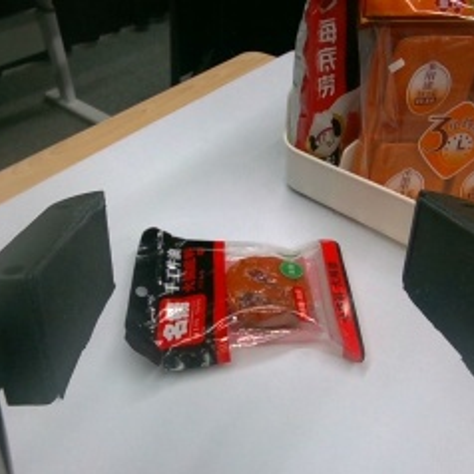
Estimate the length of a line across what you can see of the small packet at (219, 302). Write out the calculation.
Real size: about 15.1 cm
Endpoints: (132, 296), (354, 313)
Size in pixels = sqrt((354 - 132)^2 + (313 - 296)^2) = 223 px
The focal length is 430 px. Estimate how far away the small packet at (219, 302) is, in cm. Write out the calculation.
Distance = focal length * real size / size in pixels = 430 * 15.1 / 223 = 29.1 cm
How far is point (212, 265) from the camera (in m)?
0.319
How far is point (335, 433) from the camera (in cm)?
24.5
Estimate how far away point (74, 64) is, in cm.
222.9
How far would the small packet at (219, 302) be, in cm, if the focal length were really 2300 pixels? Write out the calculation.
Distance = focal length * real size / size in pixels = 2300 * 15.1 / 223 = 155.7 cm
